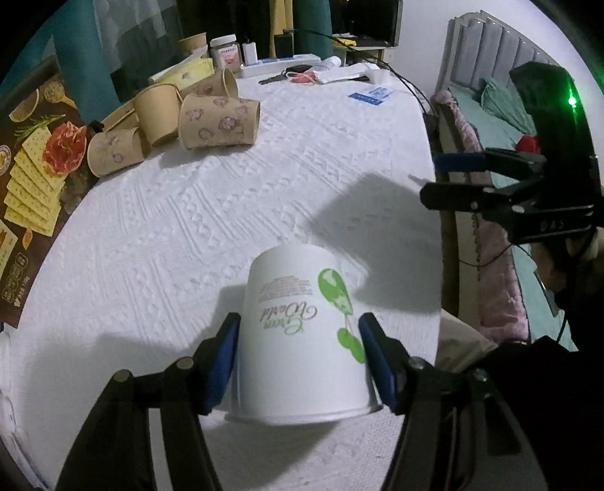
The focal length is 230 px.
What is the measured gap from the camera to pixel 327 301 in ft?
0.31

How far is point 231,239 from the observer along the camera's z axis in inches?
7.11

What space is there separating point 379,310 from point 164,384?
5.21 inches

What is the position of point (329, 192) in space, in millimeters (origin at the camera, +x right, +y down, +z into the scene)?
(27, -58, 202)

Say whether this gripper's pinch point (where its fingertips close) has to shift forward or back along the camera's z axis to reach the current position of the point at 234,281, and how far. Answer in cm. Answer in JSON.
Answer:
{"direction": "forward", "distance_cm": 3.2}

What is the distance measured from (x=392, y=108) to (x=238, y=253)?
330 mm

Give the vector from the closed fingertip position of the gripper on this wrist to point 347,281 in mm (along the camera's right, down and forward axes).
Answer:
(34, -18, 28)

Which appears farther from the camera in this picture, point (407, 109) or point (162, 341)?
point (407, 109)

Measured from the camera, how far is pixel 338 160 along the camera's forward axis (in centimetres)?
22.5

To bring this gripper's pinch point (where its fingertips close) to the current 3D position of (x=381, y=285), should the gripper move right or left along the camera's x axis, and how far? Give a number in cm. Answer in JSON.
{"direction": "right", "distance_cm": 5.8}

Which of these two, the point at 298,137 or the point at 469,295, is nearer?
the point at 298,137

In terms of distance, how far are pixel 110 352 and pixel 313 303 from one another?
0.18m

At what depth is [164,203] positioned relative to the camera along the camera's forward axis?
20.8cm

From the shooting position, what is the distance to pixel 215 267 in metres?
0.17

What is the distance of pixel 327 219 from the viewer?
0.19m

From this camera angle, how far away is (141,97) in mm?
198

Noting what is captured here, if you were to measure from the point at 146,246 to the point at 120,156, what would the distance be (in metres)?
0.17

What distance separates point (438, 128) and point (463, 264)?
1163 mm

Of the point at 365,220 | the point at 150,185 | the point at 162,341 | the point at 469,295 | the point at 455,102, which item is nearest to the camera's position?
the point at 162,341

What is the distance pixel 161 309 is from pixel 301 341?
0.421 feet

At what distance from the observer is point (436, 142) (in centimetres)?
131.3

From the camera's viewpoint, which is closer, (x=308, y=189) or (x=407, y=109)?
(x=308, y=189)

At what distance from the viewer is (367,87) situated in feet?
1.12

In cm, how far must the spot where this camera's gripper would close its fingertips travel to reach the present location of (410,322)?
7.7

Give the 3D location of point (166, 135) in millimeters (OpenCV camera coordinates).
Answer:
(-176, -161, 240)

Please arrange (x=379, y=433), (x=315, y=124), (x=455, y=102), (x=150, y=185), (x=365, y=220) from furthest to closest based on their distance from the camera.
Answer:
1. (x=455, y=102)
2. (x=315, y=124)
3. (x=150, y=185)
4. (x=365, y=220)
5. (x=379, y=433)

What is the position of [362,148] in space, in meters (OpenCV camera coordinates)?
(0.071, -0.122, 0.235)
